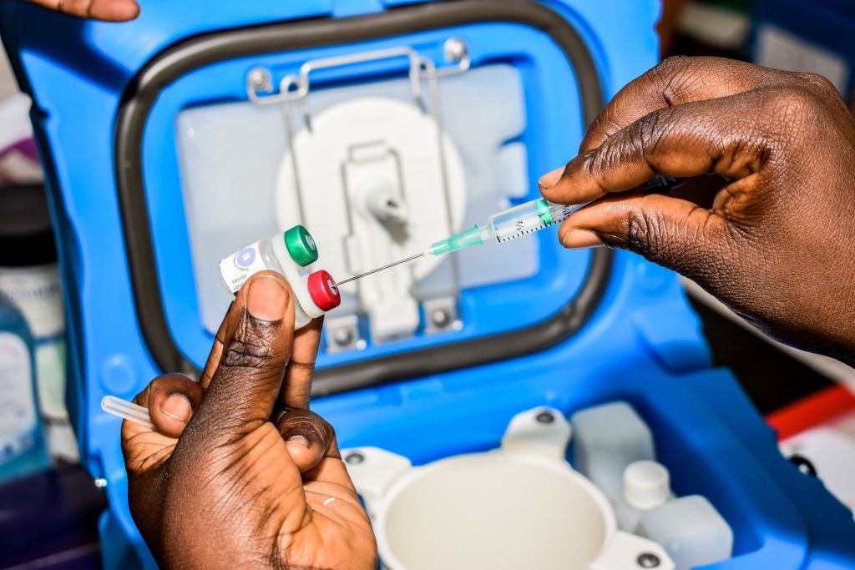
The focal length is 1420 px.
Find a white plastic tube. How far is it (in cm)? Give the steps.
Location: (127, 411)
Opposite edges: (101, 399), (154, 425)
Span in the image = √((154 - 101)² + (425 - 399)²) = 59 px
True span ≈ 1.9 cm
Depth = focal length × true span / span in the image = 1420 × 1.9 / 59 = 45.7 cm
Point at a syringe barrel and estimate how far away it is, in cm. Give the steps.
Location: (527, 219)
Opposite edges: (490, 229), (580, 206)
Span in the image = √((580 - 490)² + (229 - 206)²) = 93 px
True span ≈ 3.3 cm
Depth = focal length × true span / span in the image = 1420 × 3.3 / 93 = 50.4 cm
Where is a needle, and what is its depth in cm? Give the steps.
Location: (382, 269)
Opposite edges: (335, 285), (429, 251)
Span in the image = √((429 - 335)² + (285 - 251)²) = 100 px
True span ≈ 3.4 cm
Depth = focal length × true span / span in the image = 1420 × 3.4 / 100 = 48.3 cm
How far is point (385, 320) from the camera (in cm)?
57.9
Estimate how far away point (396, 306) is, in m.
0.580
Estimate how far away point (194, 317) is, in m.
0.567
